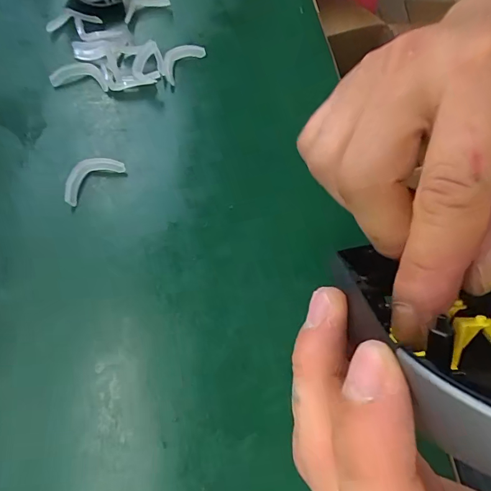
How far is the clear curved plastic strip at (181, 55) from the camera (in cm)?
33.2
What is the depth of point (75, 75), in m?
0.314
